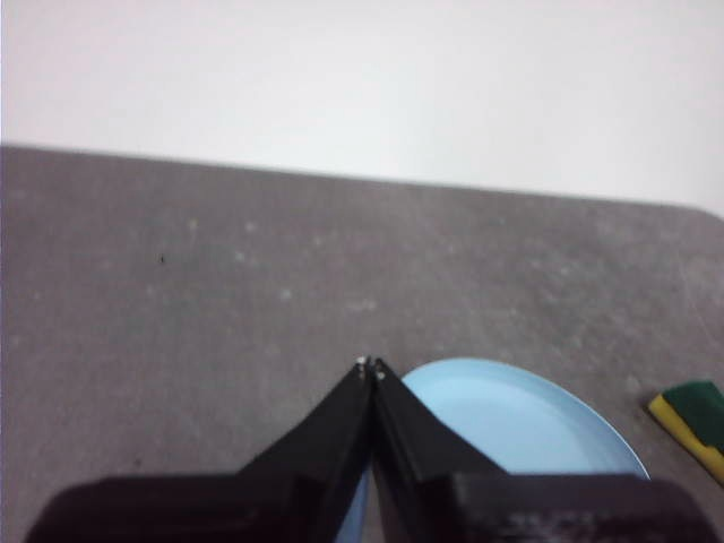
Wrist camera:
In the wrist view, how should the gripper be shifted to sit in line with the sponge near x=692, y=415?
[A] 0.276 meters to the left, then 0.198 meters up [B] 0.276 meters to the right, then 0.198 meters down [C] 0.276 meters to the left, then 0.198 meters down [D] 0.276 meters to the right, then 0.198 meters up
B
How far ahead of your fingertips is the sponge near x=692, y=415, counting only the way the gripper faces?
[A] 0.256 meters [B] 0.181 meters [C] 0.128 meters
A
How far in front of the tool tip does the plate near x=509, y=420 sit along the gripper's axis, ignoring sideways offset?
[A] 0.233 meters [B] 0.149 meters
A
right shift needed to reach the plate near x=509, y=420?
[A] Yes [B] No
A
